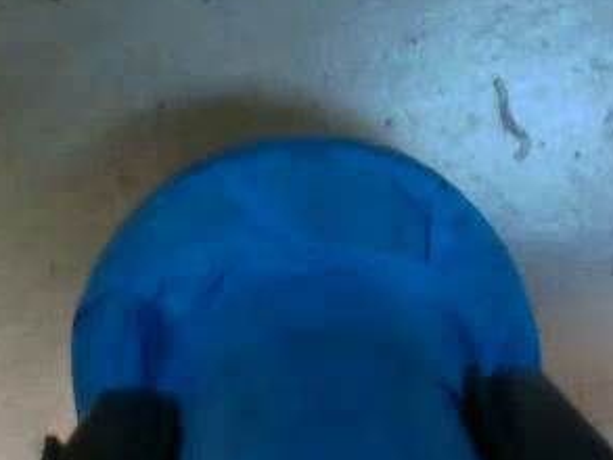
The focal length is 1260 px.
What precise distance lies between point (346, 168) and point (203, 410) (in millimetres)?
37

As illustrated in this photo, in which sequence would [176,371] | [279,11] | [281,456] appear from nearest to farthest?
[281,456] → [176,371] → [279,11]

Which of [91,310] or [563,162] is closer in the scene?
[91,310]

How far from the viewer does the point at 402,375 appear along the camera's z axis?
0.349 ft

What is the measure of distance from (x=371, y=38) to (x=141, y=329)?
0.175ft

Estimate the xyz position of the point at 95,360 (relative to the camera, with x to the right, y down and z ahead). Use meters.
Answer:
(-0.021, 0.013, 0.127)

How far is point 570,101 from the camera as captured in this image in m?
0.161

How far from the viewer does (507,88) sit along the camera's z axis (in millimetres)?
160

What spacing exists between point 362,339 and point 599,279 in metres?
0.063

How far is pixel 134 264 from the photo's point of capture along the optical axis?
0.129 m

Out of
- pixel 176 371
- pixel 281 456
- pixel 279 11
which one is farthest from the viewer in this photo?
pixel 279 11

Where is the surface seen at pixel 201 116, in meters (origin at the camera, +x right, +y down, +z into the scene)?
(-0.013, -0.014, 0.158)

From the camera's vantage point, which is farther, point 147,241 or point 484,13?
point 484,13

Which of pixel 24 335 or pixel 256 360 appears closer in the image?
pixel 256 360

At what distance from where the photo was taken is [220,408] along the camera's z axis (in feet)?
0.338

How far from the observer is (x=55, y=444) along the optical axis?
16.4cm

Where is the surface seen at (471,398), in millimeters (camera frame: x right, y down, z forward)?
(15, 16, 118)

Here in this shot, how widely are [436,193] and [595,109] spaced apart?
0.039 metres

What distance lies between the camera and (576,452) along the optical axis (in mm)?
102

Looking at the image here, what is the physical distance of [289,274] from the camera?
4.78 inches

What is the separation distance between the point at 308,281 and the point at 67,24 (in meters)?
0.055

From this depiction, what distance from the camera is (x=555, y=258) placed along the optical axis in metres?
0.165
